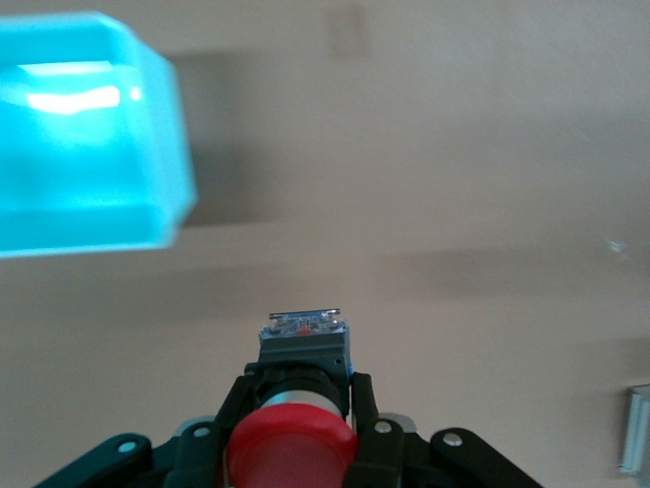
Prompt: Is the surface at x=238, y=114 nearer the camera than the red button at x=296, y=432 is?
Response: Nope.

